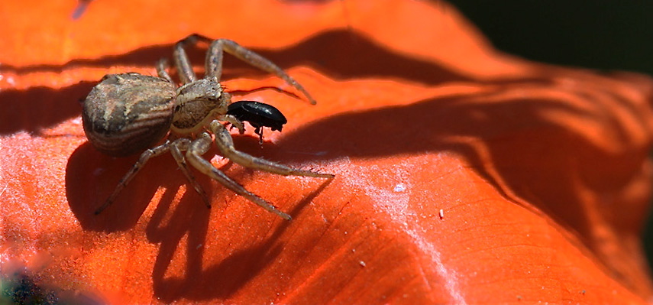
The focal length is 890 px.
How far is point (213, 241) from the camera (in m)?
0.036
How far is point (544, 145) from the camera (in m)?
0.041
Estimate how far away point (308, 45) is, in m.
0.045
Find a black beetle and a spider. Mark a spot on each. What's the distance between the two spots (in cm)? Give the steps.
Black beetle: at (257, 115), depth: about 3.9 cm
Spider: at (182, 119), depth: about 4.2 cm
Gap across the image: about 0.4 cm
Depth gap = 4.2 - 3.9 = 0.3 cm
Straight-line distance = sqrt(gap across the image^2 + depth gap^2) = sqrt(0.4^2 + 0.3^2) = 0.5 cm
